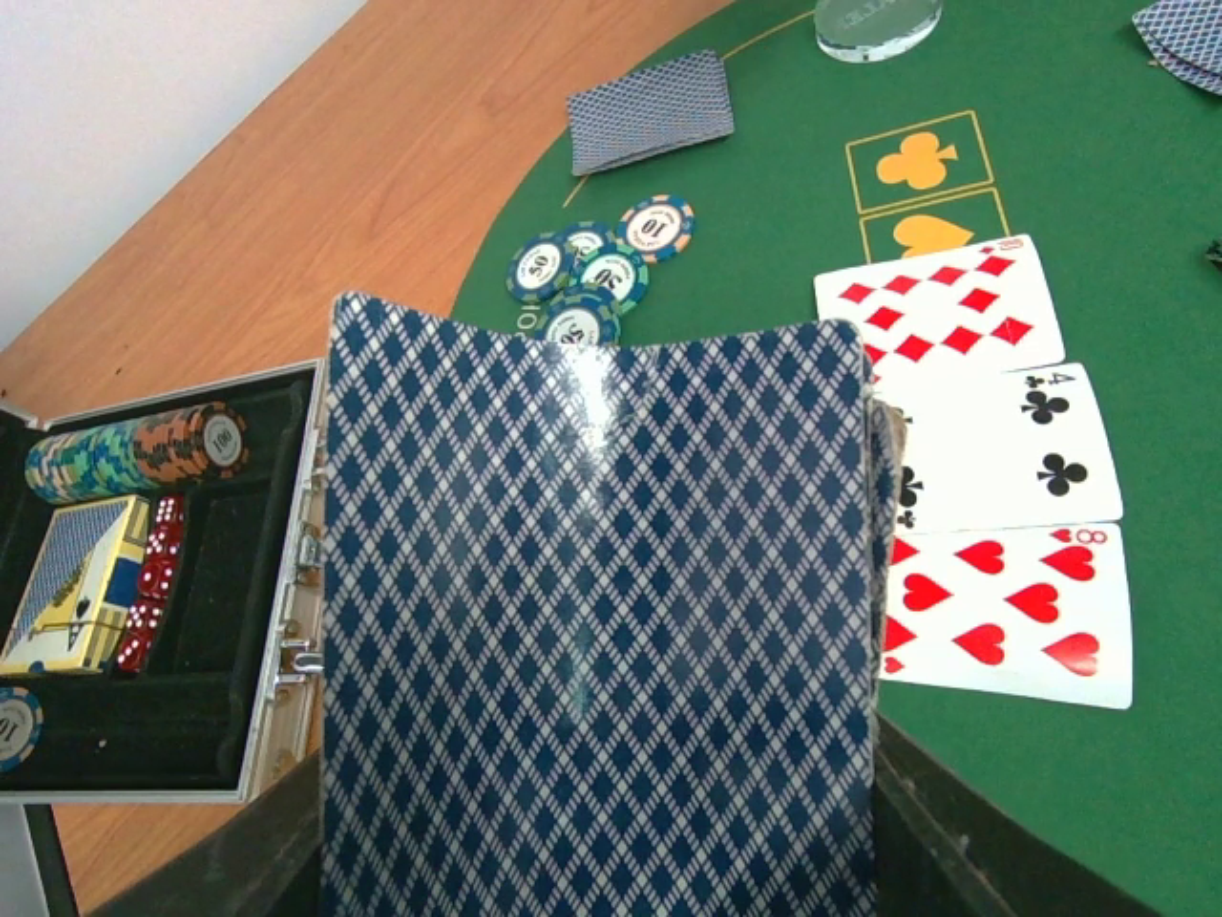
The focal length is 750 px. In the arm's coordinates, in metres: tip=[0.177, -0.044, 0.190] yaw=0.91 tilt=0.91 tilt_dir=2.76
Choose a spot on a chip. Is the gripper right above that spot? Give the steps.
Chip: pixel (659, 228)
Spot straight below the gripper: (615, 734)
Gap right in the image ~ -0.041 m (measured parallel to the ground, though from here the point appears right of the landing spot)
Gap up in the image ~ 0.248 m
Image right, in the arm's axes = (cos(yaw), sin(yaw)) = (cos(0.91), sin(0.91)) = (0.614, 0.790)
Image up, in the arm's axes = (-sin(yaw), cos(yaw)) = (-0.790, 0.614)
Move = gap right * image right + gap up * image up = -0.041 * (0.614, 0.790) + 0.248 * (-0.790, 0.614) = (-0.221, 0.120) m
New position = tip + move = (0.177, -0.044) + (-0.221, 0.120) = (-0.044, 0.076) m
Distance to move = sqrt((-0.221)**2 + 0.120**2) = 0.251 m
Lined up (within 0.02 m)? 0.251 >= 0.02, so no
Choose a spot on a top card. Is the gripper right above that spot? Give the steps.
Top card: pixel (961, 310)
Spot straight below the gripper: (615, 734)
Gap right in the image ~ 0.081 m
Gap up in the image ~ 0.168 m
Image right, in the arm's axes = (cos(yaw), sin(yaw)) = (cos(0.91), sin(0.91)) = (0.614, 0.790)
Image up, in the arm's axes = (-sin(yaw), cos(yaw)) = (-0.790, 0.614)
Move = gap right * image right + gap up * image up = 0.081 * (0.614, 0.790) + 0.168 * (-0.790, 0.614) = (-0.083, 0.167) m
New position = tip + move = (0.177, -0.044) + (-0.083, 0.167) = (0.094, 0.123) m
Distance to move = sqrt((-0.083)**2 + 0.167**2) = 0.186 m
Lined up (within 0.02 m)? 0.186 >= 0.02, so no
